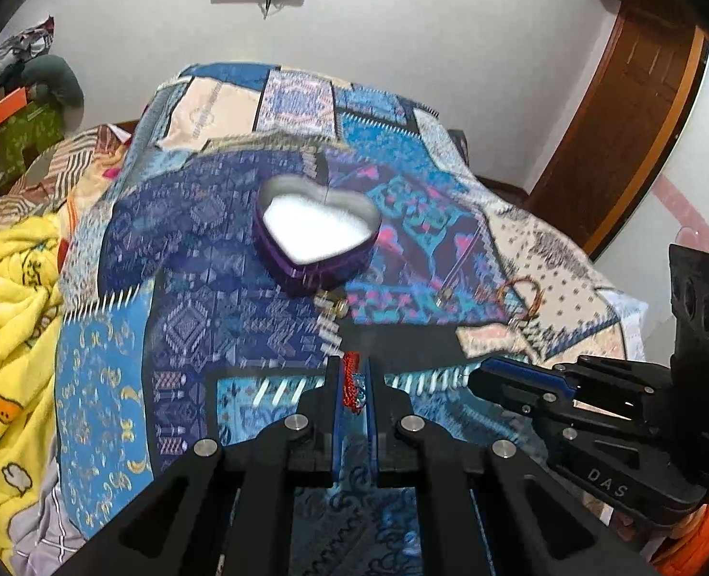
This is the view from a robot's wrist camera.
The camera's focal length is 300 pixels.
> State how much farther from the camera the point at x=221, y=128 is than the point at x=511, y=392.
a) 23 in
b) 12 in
b)
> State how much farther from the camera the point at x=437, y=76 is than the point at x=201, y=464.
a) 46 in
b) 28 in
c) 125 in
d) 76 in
a)
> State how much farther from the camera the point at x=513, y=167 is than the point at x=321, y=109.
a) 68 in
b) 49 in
b)
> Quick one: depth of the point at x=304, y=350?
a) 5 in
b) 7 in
b)
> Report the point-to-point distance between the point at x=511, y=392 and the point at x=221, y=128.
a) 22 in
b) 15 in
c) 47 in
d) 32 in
a)
